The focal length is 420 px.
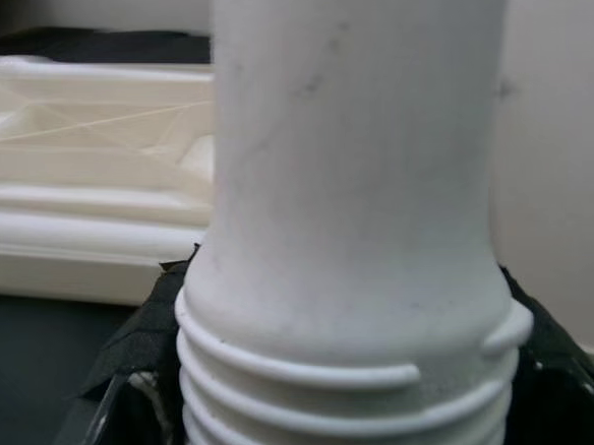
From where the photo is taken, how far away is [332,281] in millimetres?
54

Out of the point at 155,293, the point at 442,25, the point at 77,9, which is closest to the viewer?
the point at 442,25

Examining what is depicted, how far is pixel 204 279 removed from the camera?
0.061 m

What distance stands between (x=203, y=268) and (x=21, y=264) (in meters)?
0.235

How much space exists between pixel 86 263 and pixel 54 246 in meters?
0.023

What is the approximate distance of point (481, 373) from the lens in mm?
58

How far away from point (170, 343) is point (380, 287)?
34 mm

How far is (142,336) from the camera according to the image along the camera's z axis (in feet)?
0.217

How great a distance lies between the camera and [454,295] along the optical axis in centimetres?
5.7

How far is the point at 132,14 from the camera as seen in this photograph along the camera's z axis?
821mm

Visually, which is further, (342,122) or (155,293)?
(155,293)

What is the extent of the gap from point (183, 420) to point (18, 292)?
24.3 centimetres

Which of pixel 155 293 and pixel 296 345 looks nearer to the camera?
pixel 296 345

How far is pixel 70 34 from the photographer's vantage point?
2.629ft

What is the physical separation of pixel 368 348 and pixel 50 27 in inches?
40.26

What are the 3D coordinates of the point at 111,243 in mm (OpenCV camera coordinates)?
(-108, 12, 240)

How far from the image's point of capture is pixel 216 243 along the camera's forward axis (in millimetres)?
61

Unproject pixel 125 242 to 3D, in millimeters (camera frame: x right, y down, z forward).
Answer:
(-100, 12, 240)

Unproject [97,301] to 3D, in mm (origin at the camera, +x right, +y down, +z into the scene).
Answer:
(-121, 48, 250)

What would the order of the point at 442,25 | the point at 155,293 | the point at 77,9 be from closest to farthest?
the point at 442,25 → the point at 155,293 → the point at 77,9

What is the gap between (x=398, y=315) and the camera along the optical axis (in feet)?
0.179

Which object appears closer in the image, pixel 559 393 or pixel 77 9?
pixel 559 393

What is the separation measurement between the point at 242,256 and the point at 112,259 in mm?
203
